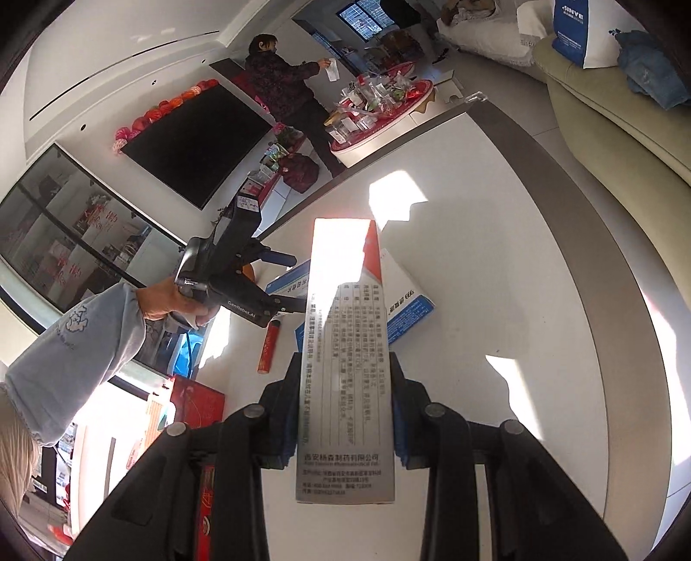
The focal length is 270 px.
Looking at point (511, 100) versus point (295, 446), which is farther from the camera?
point (511, 100)

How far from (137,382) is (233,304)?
1266 millimetres

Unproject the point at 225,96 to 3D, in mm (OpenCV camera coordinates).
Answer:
(-1541, -2494, 2490)

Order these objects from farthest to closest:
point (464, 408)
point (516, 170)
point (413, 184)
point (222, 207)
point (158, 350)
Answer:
point (222, 207), point (158, 350), point (413, 184), point (516, 170), point (464, 408)

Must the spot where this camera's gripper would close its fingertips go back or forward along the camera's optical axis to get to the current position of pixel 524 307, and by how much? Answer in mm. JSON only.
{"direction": "forward", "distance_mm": 24}

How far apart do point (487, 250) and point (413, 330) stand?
92mm

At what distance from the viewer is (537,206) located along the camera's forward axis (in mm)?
180

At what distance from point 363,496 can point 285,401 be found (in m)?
0.045

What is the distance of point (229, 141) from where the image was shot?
2.438 metres

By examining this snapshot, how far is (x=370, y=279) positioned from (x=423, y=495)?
0.146 meters

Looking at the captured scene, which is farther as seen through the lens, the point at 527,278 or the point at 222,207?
the point at 222,207

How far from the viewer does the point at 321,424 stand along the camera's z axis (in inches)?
3.49

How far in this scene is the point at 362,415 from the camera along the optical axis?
9.0cm

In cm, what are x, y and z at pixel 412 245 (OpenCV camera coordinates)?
(7.0, -4.4, 26.3)

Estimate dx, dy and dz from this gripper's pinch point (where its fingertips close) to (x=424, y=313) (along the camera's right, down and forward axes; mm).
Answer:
(61, -17, 73)

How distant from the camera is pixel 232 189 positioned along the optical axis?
243.4cm

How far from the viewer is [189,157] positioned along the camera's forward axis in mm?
2006

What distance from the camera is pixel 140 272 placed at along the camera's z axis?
4.726 feet

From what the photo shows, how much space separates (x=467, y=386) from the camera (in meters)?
0.156

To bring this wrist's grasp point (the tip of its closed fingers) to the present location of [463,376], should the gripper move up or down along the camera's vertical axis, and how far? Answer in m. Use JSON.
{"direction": "down", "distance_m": 0.024}

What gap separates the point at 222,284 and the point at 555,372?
289mm

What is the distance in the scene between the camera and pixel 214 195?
7.345 feet

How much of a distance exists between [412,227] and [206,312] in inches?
10.33

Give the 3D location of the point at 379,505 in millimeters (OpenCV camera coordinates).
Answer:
(25, 156, 143)

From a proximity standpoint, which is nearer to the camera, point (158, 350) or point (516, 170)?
point (516, 170)

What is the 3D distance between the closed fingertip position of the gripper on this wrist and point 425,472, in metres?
0.101

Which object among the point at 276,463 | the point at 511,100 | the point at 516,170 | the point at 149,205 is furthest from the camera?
the point at 149,205
